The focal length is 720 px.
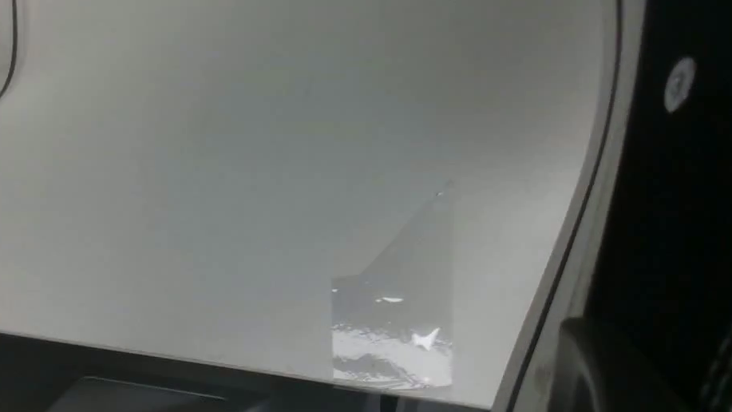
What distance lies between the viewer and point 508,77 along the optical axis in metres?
0.249

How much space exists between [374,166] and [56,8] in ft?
0.422

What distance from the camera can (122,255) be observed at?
0.901ft

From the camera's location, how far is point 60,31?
0.258 metres

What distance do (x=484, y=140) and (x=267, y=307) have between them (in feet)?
0.334

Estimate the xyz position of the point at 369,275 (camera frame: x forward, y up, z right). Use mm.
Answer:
(268, -26, 1)

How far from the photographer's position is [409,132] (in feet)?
0.839

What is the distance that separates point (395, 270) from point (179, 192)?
8.6 centimetres

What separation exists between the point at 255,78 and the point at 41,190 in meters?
0.095

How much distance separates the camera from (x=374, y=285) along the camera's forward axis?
0.268 m

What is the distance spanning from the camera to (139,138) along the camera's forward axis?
0.264m

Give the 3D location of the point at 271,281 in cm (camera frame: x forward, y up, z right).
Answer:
(27.1, -2.9, -3.6)

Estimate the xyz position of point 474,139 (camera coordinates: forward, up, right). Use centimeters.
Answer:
(25.4, 2.3, 3.8)

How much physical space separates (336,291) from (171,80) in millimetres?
98

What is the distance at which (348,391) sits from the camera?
0.299m

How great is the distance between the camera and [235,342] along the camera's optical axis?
0.912 ft

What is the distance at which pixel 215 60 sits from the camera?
256 millimetres

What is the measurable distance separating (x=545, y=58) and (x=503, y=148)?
3.3 centimetres
